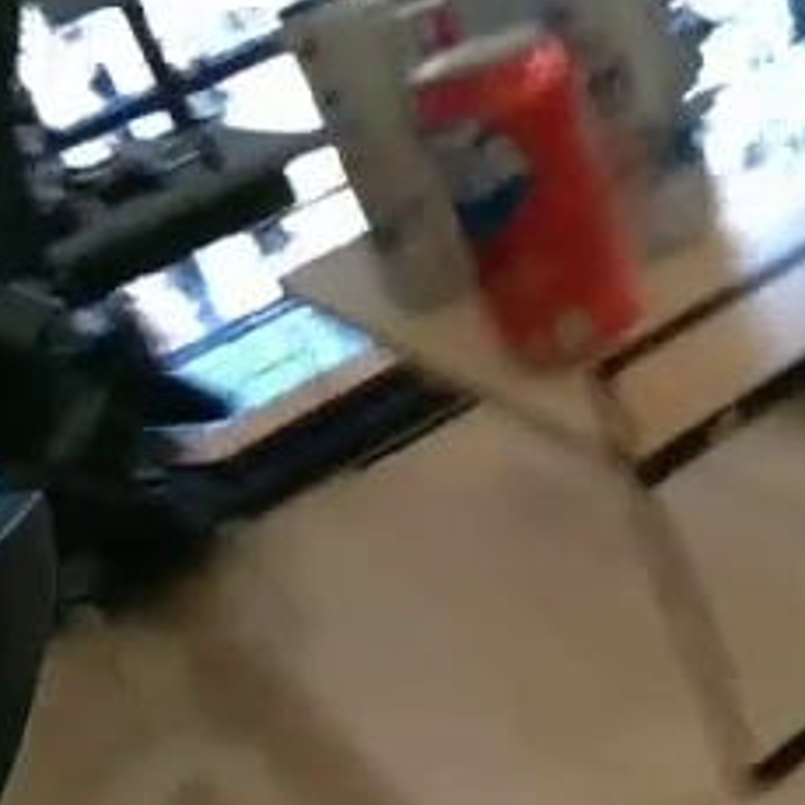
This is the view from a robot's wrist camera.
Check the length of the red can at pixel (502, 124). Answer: close to 12.5 centimetres
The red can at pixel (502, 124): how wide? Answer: About 5.6 centimetres, judging by the image.
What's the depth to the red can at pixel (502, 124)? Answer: Roughly 40.4 centimetres.
